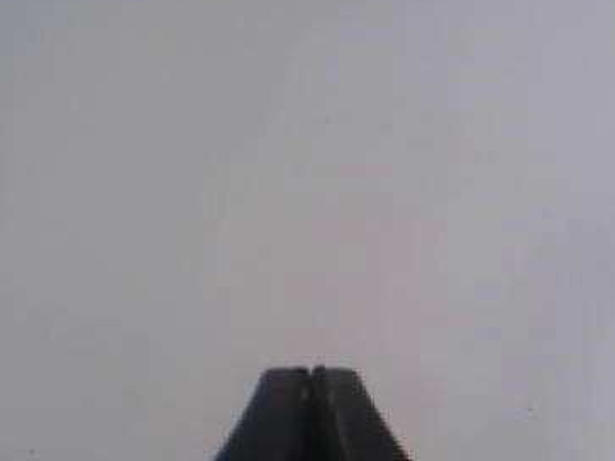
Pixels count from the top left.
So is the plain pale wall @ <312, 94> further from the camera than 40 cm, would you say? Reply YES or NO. YES
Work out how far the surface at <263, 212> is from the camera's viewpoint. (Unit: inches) Roughly 25.8 in from the viewpoint.
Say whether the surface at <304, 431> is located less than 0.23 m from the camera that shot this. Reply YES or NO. YES
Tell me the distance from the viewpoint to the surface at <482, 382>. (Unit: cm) It's roughly 71.8 cm from the lens.
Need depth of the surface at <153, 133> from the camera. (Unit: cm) Maybe 62.8 cm.
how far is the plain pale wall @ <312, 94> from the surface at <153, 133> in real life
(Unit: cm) Looks like 12.5 cm.
